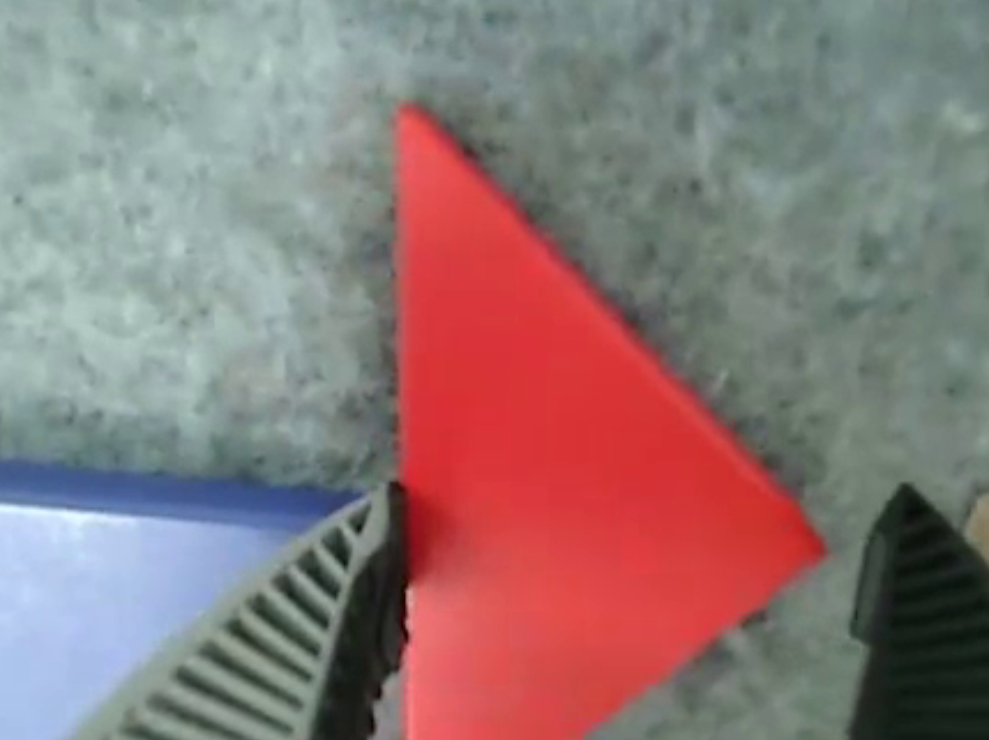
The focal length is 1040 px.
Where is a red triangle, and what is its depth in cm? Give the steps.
Location: (593, 529)
Opposite edges: (403, 480), (765, 474)
Size in the image = sqrt((765 - 403)**2 + (480 - 474)**2) = 362 px
Physical size ~ 4.4 cm
Depth = focal length * physical size / size in the image = 1040 * 4.4 / 362 = 12.6 cm
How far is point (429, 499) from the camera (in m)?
0.129
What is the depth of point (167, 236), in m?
0.129
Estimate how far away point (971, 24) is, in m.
0.118
